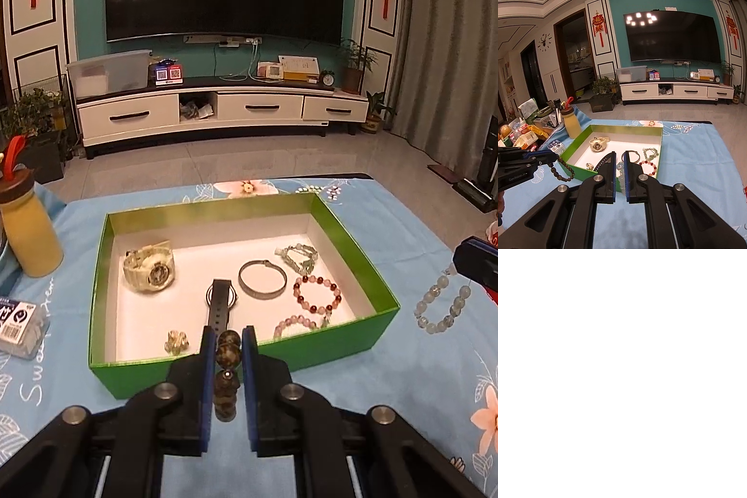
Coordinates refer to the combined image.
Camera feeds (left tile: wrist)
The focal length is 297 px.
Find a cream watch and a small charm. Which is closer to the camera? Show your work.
Cream watch: at (150, 267), depth ≈ 31.9 cm
Small charm: at (177, 341), depth ≈ 28.1 cm
Comparison: 28.1 < 31.9
Answer: small charm
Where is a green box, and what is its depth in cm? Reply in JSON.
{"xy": [381, 324], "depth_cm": 24.9}
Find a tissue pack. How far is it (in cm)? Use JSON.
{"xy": [10, 327], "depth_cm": 25.4}
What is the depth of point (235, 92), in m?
1.62
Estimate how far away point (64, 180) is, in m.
1.46
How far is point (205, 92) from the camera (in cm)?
165.6
